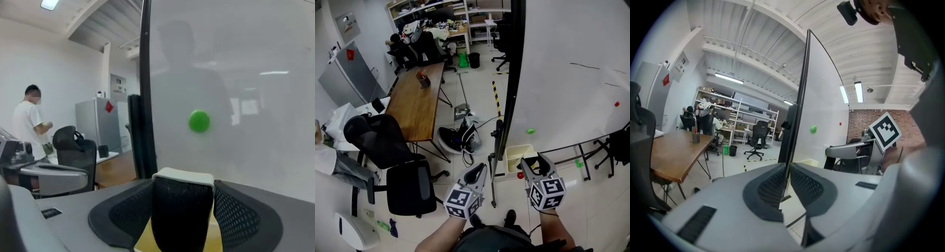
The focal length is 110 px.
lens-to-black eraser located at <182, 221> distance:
0.079 m
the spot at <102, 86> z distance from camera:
2.758 m
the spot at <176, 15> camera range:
0.162 m
